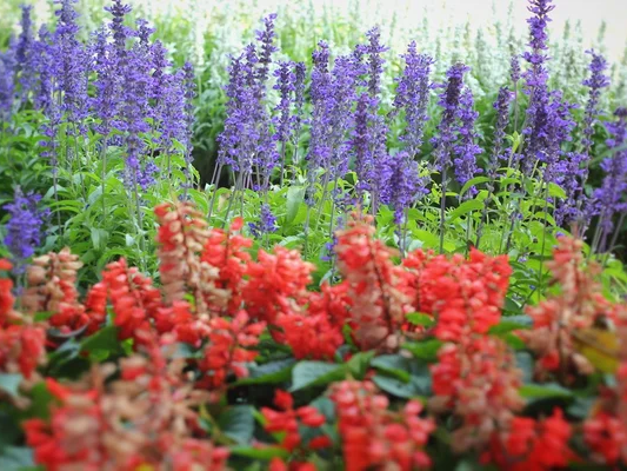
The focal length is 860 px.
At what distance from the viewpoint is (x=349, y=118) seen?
4148 millimetres

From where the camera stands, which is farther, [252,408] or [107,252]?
[107,252]

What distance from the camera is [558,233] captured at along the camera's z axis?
396 cm

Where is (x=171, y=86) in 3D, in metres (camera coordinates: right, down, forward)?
(-0.77, -0.80, 4.63)

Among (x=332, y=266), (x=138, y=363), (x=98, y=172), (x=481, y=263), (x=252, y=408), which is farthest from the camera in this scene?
(x=98, y=172)

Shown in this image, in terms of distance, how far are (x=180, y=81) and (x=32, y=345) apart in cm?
307

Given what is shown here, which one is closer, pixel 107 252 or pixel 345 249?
pixel 345 249

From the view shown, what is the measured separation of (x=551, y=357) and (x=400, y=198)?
141 cm

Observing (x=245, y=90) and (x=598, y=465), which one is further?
(x=245, y=90)

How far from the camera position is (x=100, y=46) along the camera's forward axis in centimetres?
439

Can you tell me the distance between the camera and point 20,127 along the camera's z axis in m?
4.22

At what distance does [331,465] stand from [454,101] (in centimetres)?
208

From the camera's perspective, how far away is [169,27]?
10.7 metres

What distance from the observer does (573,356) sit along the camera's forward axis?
2110 mm

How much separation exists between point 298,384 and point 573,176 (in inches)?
96.8

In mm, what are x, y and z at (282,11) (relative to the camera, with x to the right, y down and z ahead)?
(-391, -2865, 11011)

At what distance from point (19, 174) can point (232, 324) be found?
1964 millimetres

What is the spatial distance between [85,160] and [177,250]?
88.1 inches

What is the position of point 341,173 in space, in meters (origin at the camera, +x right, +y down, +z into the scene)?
(0.14, -0.31, 4.28)

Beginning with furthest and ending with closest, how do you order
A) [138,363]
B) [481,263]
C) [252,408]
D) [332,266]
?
1. [332,266]
2. [481,263]
3. [252,408]
4. [138,363]

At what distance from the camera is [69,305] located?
261 cm

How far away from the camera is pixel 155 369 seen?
1.83 metres

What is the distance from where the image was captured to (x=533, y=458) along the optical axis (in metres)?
1.81
